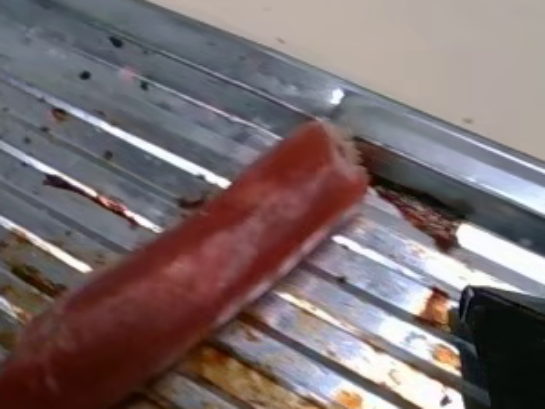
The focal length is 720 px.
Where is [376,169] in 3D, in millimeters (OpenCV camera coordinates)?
(17, -6, 123)

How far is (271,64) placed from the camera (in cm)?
12.9

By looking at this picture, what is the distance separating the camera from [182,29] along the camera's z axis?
13.4 centimetres

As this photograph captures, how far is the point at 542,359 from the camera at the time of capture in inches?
3.31

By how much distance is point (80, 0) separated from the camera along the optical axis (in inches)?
5.48

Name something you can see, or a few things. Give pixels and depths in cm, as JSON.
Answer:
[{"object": "sausage", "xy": [148, 299], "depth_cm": 10.2}]

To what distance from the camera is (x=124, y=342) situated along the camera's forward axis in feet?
0.331

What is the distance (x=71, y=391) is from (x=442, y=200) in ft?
0.216

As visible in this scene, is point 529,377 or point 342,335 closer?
point 529,377

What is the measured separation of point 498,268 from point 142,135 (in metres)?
0.064

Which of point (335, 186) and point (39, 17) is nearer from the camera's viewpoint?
point (335, 186)

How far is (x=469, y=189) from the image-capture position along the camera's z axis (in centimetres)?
11.7

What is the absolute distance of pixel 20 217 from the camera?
0.410 ft

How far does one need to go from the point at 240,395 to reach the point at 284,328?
13 mm

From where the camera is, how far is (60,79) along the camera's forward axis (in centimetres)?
13.8

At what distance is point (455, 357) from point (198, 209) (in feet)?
0.146

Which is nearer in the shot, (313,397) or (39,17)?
(313,397)

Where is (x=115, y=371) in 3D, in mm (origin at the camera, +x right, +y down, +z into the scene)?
(-23, 24, 101)
